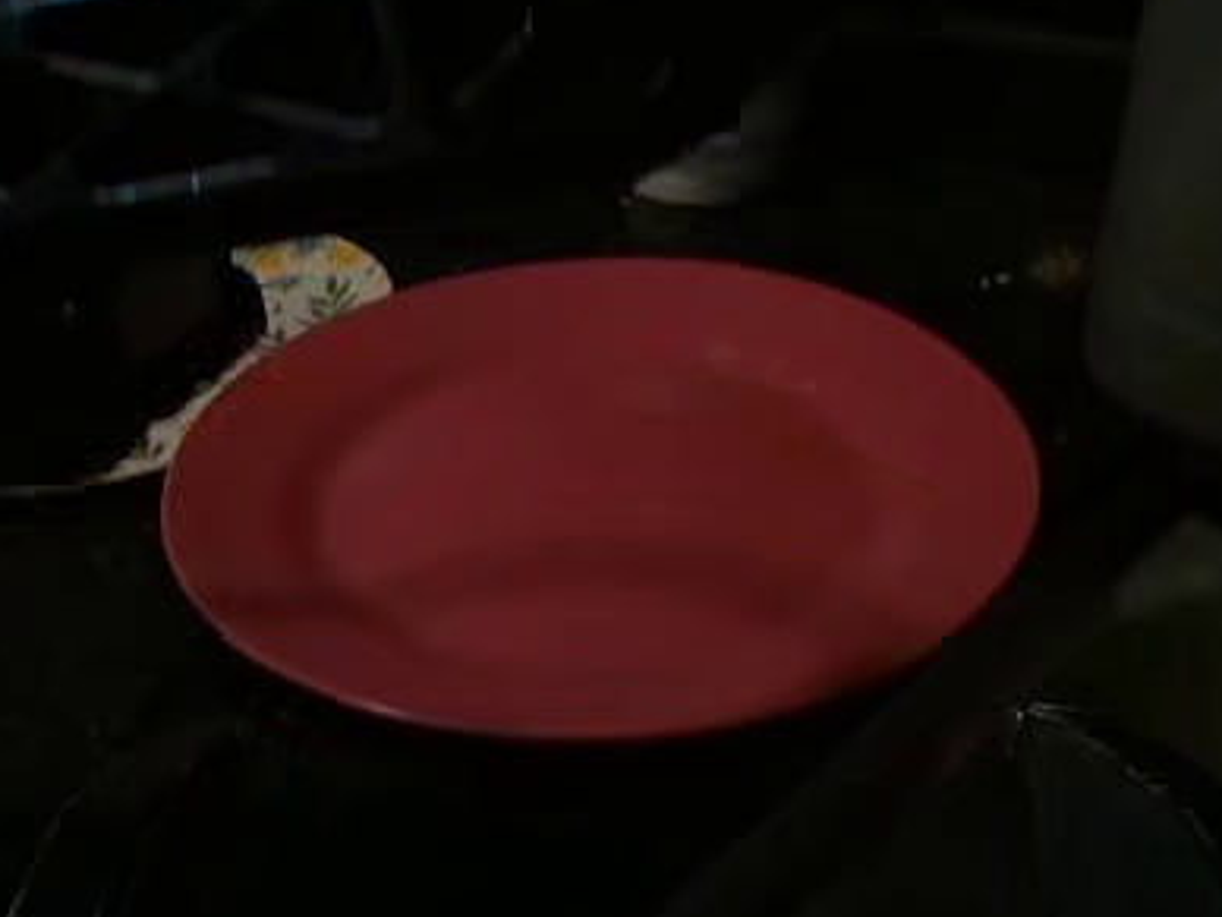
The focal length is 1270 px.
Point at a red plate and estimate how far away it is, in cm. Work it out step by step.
Position in the image: (571, 499)
Edge pixels: (165, 497), (1034, 497)
Size in the image = 1034 - 165 = 869 px
Physical size ≈ 20.9 cm
Depth = focal length · physical size / size in the image = 1270 · 20.9 / 869 = 30.5 cm
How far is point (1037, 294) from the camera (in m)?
0.419
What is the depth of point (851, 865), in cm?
23.3
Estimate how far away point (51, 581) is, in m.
0.306
